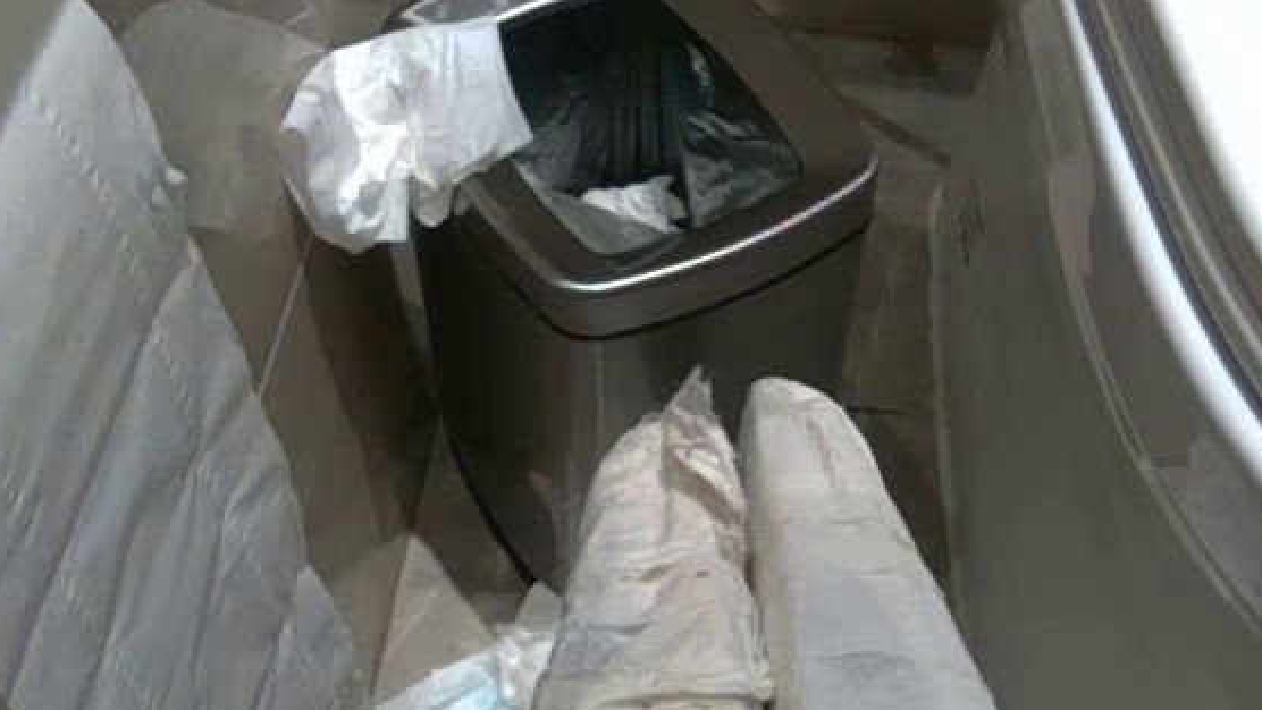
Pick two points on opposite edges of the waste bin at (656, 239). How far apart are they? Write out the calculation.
Physical size ≈ 23.7 cm
Endpoints: (422, 298), (871, 186)
Size in pixels = √((871 - 422)² + (298 - 186)²) = 463 px
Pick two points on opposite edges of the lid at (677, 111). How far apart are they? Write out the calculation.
Physical size ≈ 18.1 cm
Endpoints: (469, 181), (812, 67)
Size in pixels = √((812 - 469)² + (181 - 67)²) = 361 px
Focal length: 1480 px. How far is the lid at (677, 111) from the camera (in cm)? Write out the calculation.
Depth = focal length · physical size / size in pixels = 1480 · 18.1 / 361 = 74.2 cm
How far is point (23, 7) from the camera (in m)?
0.233
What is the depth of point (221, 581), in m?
0.330
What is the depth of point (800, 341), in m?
0.735
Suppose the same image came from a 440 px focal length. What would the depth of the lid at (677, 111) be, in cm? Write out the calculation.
Depth = focal length · physical size / size in pixels = 440 · 18.1 / 361 = 22.1 cm
